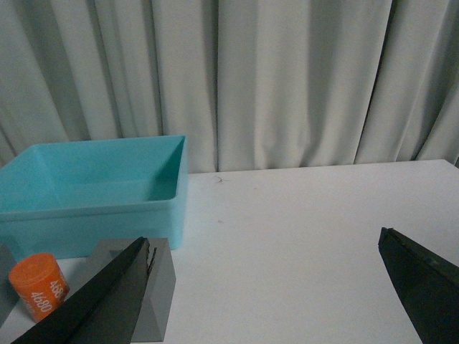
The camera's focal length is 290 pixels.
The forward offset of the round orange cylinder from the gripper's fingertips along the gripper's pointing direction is 14.1 cm.
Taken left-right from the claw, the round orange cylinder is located 22.6 cm to the left.
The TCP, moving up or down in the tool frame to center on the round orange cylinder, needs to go 19.2 cm down.
